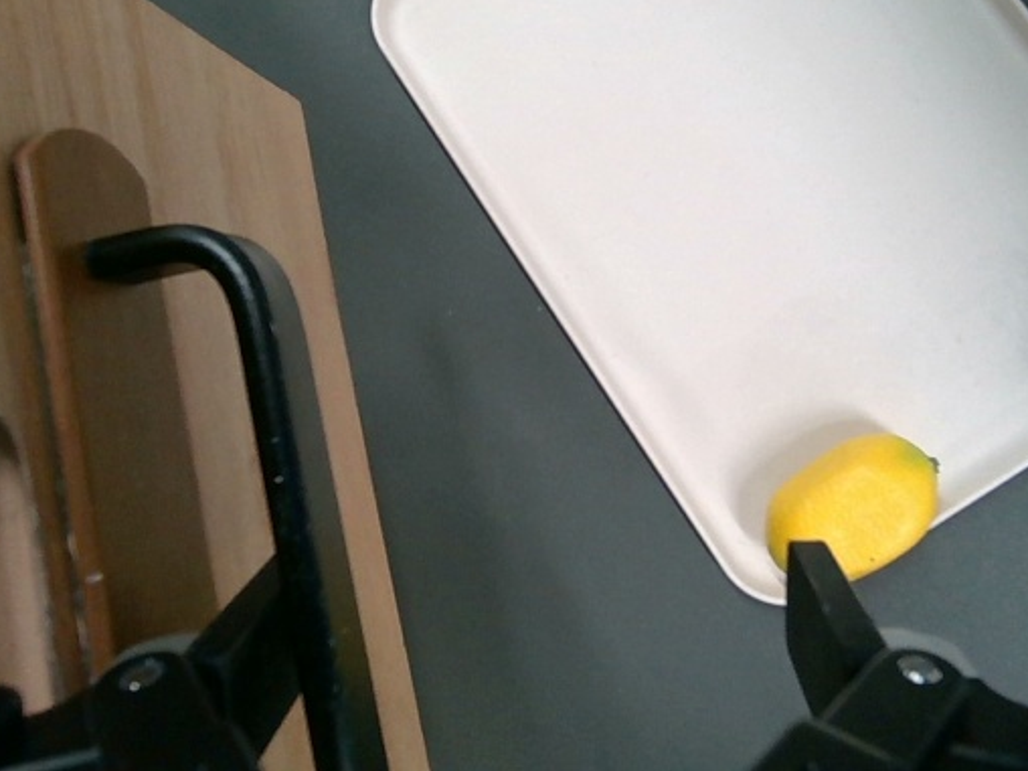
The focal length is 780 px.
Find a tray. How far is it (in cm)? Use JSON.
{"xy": [816, 197], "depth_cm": 38.5}
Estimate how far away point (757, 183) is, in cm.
38.9
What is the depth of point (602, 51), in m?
0.400
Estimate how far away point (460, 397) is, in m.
0.403
